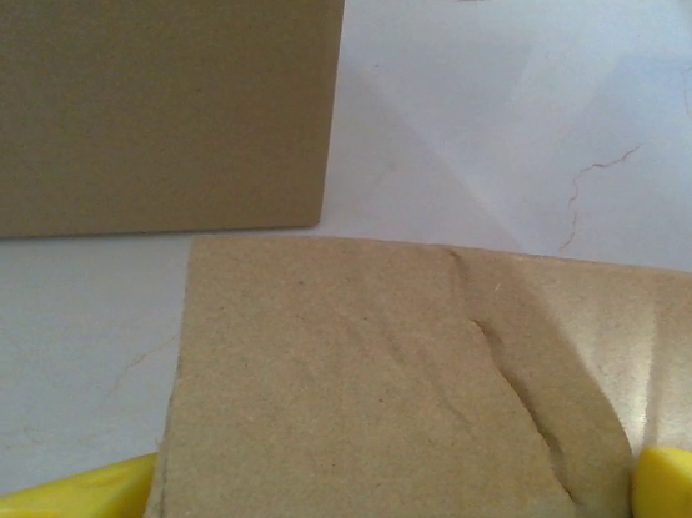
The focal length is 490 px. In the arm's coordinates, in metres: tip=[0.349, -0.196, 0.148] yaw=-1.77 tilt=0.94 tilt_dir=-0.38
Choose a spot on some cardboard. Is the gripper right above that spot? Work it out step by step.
Cardboard: pixel (156, 114)
Spot straight below the gripper: (408, 476)
Error right in the image ≈ -0.081 m
Error up in the image ≈ 0.129 m
Image right, in the arm's axes = (cos(yaw), sin(yaw)) = (cos(-1.77), sin(-1.77)) = (-0.198, -0.980)
Image up, in the arm's axes = (-sin(yaw), cos(yaw)) = (0.980, -0.198)
Move = error right * image right + error up * image up = -0.081 * (-0.198, -0.980) + 0.129 * (0.980, -0.198) = (0.142, 0.054) m
Goal = tip + move = (0.349, -0.196) + (0.142, 0.054) = (0.491, -0.142) m
Distance to move = sqrt(0.142^2 + 0.054^2) = 0.152 m
Lined up (within 0.02 m)? 0.152 >= 0.02, so no
